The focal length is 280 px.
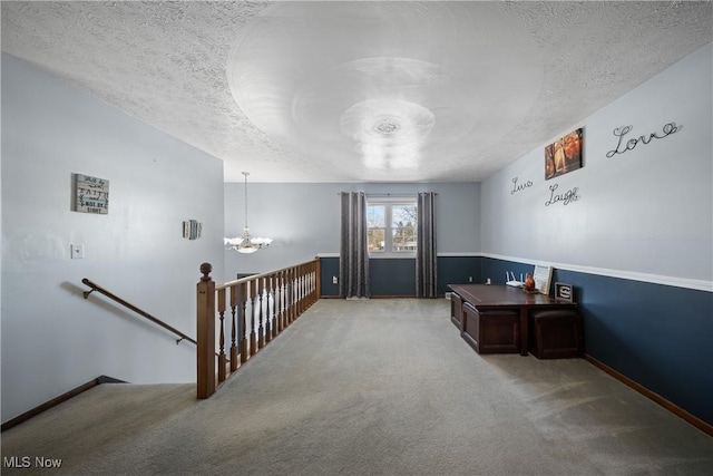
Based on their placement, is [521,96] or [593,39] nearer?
[593,39]

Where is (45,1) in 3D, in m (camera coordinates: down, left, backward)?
(-1.22, 1.61, -1.47)

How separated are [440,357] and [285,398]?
1.62 m

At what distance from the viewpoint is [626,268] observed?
245 cm

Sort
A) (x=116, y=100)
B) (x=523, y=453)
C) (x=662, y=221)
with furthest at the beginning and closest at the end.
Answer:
(x=116, y=100) > (x=662, y=221) > (x=523, y=453)

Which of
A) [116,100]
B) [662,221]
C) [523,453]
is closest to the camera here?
[523,453]

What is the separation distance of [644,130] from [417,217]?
396cm

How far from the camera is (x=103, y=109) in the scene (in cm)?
262

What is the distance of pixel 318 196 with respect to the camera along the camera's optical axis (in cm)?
626

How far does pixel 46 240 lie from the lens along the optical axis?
7.04 feet

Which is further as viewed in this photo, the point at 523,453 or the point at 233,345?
the point at 233,345

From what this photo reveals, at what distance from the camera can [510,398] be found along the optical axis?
219 cm

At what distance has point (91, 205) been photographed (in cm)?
251

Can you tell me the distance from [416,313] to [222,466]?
3.63 metres

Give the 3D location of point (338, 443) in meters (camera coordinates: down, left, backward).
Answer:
(1.23, 0.11, -1.71)

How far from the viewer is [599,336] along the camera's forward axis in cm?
274

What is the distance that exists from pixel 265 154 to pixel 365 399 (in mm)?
3425

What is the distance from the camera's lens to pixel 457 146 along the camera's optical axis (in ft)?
12.3

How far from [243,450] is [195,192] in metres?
3.40

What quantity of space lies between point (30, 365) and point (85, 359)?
0.40 m

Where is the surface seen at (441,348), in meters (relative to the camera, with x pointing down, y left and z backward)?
(1.24, -0.96, -3.20)

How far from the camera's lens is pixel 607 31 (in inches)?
66.7

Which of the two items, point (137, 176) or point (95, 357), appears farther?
point (137, 176)
